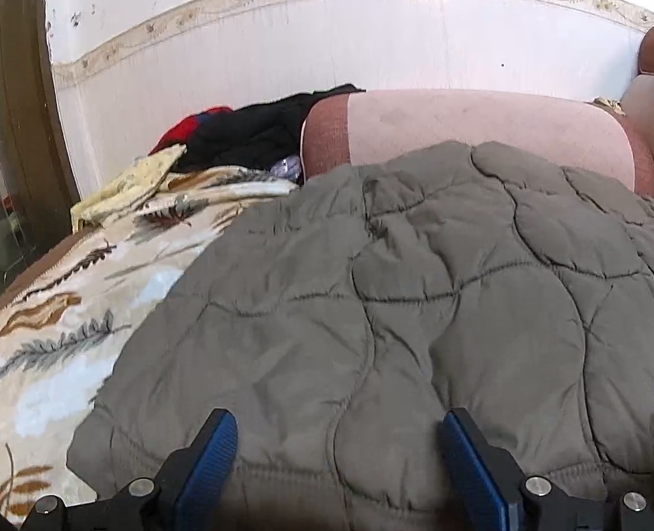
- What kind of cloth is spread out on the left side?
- A cream cloth with a leaf pattern.
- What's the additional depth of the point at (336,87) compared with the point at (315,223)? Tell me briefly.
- Close to 60.1 cm.
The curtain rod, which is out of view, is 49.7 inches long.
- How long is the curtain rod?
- The curtain rod is 49.7 inches long.
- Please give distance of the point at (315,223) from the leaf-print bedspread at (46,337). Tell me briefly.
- Roughly 35.9 cm in a straight line.
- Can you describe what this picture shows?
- A grey quilted item is bunched up in front of a pink padded piece of furniture, with a leaf-patterned cloth and some clothes or fabric to the left and two blue-padded gripper fingers at the bottom.
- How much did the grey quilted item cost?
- Can't tell from the photo.
